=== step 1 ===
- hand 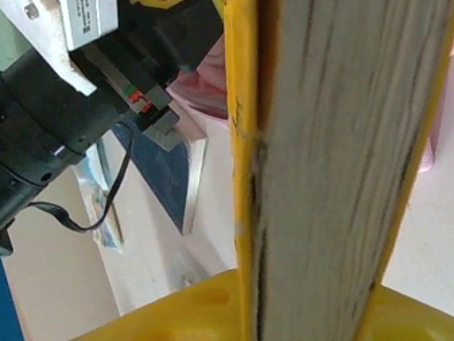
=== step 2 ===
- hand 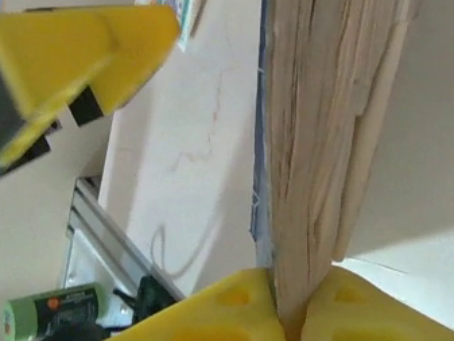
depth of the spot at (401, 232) 34.8 cm
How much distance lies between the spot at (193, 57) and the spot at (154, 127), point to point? 10.3 cm
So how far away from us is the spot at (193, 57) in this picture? 53.0 cm
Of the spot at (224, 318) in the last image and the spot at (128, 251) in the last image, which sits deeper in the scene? The spot at (128, 251) in the last image
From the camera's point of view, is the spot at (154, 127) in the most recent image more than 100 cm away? No
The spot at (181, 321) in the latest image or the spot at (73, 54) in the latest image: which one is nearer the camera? The spot at (181, 321) in the latest image
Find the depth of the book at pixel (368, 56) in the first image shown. 5.0 cm
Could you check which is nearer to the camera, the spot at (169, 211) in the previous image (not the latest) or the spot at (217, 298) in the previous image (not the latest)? The spot at (217, 298) in the previous image (not the latest)
